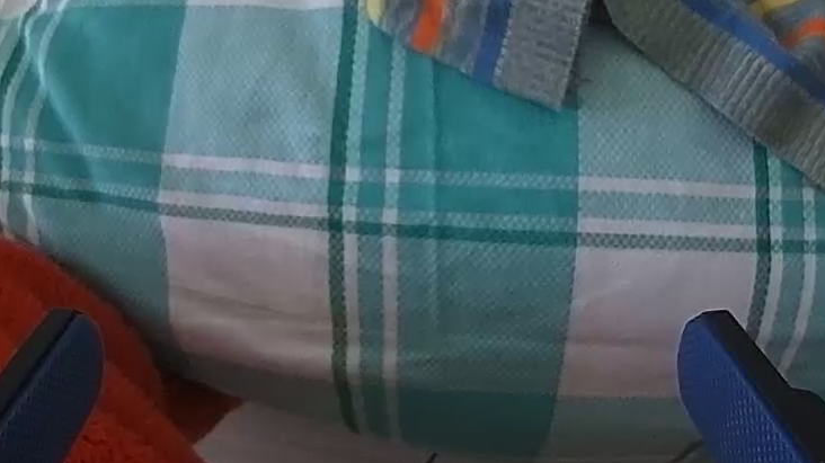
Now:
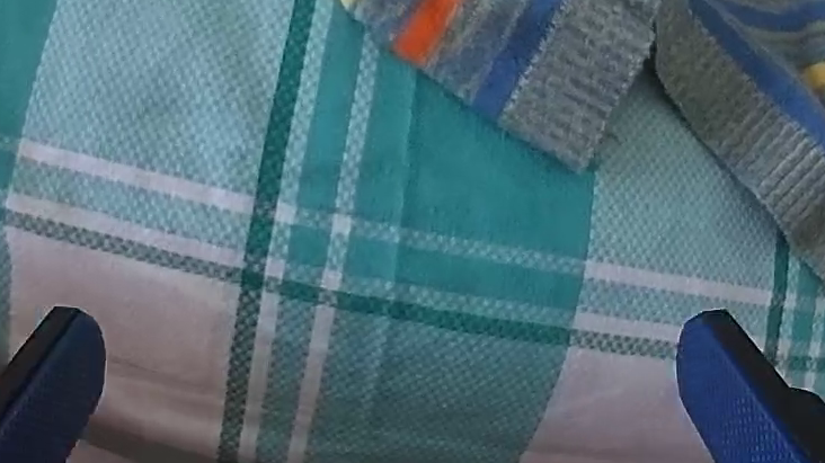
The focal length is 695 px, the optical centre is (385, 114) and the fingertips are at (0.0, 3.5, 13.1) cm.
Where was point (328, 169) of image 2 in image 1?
[378, 139]
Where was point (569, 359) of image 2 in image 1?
[580, 257]
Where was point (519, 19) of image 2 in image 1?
[488, 7]
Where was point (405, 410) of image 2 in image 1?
[463, 315]
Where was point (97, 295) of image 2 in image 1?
[227, 257]
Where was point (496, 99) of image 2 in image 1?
[487, 68]
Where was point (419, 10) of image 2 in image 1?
[422, 16]
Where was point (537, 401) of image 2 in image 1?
[562, 296]
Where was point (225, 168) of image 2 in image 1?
[307, 149]
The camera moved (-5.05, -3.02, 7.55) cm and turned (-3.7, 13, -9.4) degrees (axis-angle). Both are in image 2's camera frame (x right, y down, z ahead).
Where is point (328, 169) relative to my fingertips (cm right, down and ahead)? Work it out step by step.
Match in image 1: (378, 139)
Lens distortion: small
Without the rotation = (378, 139) rotated by (3.7, -13, 9.4) degrees = (217, 79)
Parallax in x = 217 − 328 = -111 px
Pixels from centre = 217 − 385 = -168 px
Depth = (focal length × move right − pixels from centre × move ahead) / parallax = (695 × (-5.05) − (-168) × 7.55) / (-111) = (-3509.75 − (-1268.4)) / (-111) = -2241.35 / (-111) = 20.2 cm
Right of the camera = (x − centre x) × depth / focal length = (328 − 385) × 20.2 / 695 = -1.7 cm
Down from the camera = (y − centre y) × depth / focal length = (169 − 114) × 20.2 / 695 = 1.6 cm
From the fingertips = (right, down, depth) − fingertips = (-1.7, 1.6, 20.2) − (0.0, 3.5, 13.1) = (-1.7, -1.9, 7.1) cm
Between the fingers? no
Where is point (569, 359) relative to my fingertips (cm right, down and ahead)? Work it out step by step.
Match in image 1: (580, 257)
Lens distortion: large, but it has little effect on this depth
Without the rotation = (580, 257) rotated by (3.7, -13, 9.4) degrees = (396, 223)
Parallax in x = 396 − 569 = -173 px
Pixels from centre = 396 − 385 = 11 px
Depth = (focal length × move right − pixels from centre × move ahead) / parallax = (695 × (-5.05) − 11 × 7.55) / (-173) = (-3509.75 − 83.05) / (-173) = -3592.8 / (-173) = 20.8 cm
Right of the camera ≈ 5.9 cm
Down from the camera ≈ 7.9 cm
From the fingertips = (right, down, depth) − fingertips = (5.9, 7.9, 20.8) − (0.0, 3.5, 13.1) = (5.9, 4.4, 7.7) cm
Between the fingers? no
